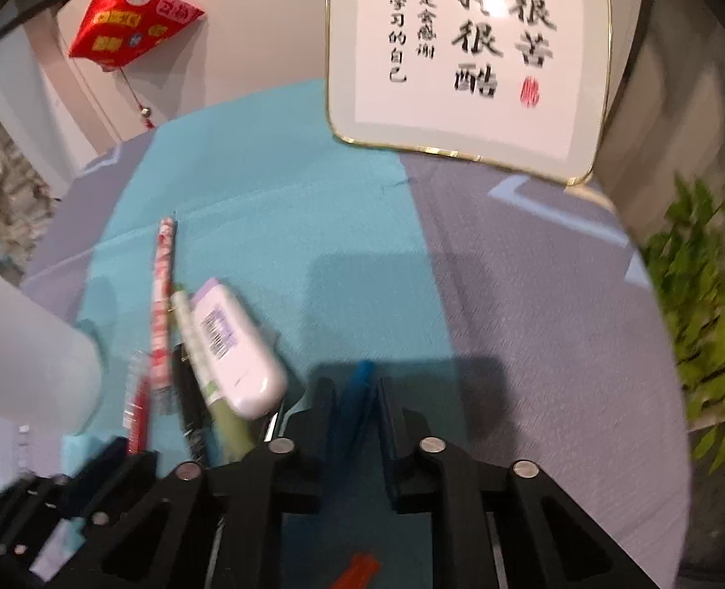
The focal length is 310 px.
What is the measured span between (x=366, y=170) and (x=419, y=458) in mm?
171

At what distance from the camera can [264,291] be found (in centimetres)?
15.4

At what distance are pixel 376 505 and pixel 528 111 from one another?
23.3 centimetres

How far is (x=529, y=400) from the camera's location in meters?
0.118

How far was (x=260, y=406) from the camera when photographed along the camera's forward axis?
10.4cm

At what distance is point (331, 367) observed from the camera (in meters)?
0.134

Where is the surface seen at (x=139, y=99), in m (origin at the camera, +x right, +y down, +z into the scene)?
(-0.423, -0.383, 0.387)

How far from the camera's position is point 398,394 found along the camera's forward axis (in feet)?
0.412

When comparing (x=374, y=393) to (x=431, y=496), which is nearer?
(x=431, y=496)

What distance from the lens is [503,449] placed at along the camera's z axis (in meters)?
0.110

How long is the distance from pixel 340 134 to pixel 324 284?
11.7cm

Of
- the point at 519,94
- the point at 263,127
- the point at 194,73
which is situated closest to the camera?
the point at 519,94

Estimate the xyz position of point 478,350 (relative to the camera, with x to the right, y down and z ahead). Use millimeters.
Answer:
(53, 25, 131)

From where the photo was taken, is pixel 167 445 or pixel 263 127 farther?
pixel 263 127

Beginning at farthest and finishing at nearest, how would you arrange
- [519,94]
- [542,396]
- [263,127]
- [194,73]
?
1. [194,73]
2. [263,127]
3. [519,94]
4. [542,396]

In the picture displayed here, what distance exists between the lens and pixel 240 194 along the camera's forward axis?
0.191m

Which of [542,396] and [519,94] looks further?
[519,94]

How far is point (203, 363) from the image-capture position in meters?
0.123

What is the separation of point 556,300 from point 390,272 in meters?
0.089

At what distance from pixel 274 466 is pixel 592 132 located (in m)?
0.247

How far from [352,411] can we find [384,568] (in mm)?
73

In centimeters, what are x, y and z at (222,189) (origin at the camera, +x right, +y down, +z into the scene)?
(-9.9, -7.6, 19.6)

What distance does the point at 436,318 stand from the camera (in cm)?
14.0
